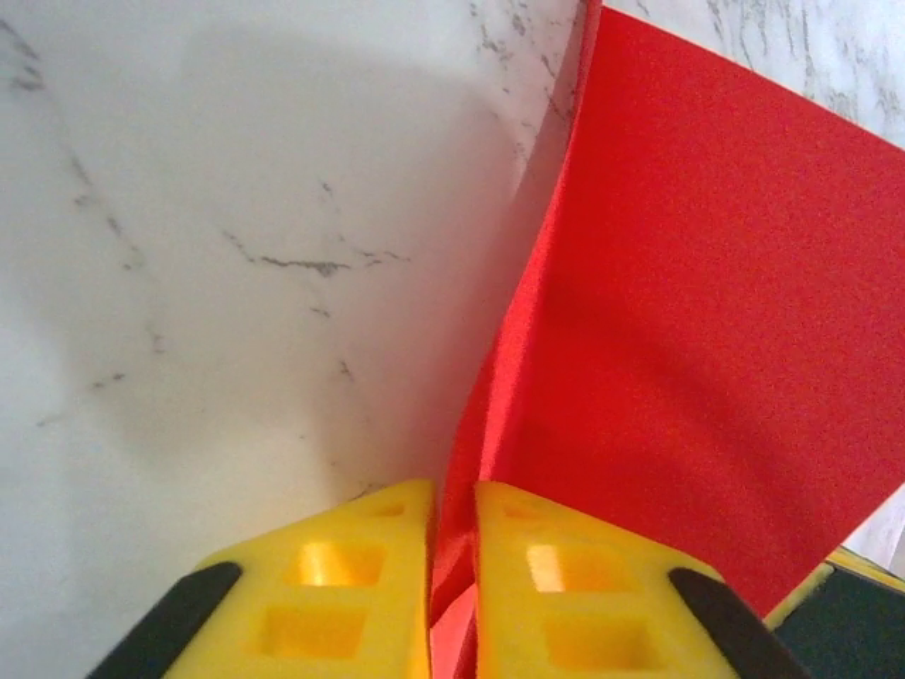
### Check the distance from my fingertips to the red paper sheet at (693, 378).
0.050 meters

